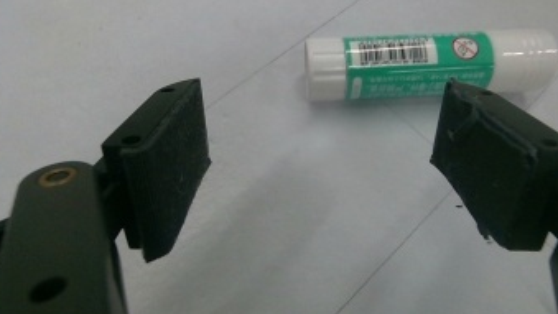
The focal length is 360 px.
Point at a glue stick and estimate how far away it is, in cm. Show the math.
Location: (384, 66)
Edge pixels: (306, 70), (556, 59)
Span in pixels = √((556 - 306)² + (70 - 59)²) = 250 px
Actual span ≈ 9.6 cm
Distance from the camera = focal length × actual span / span in pixels = 360 × 9.6 / 250 = 13.8 cm
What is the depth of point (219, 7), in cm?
17.6
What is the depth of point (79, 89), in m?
0.156
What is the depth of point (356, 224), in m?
0.132
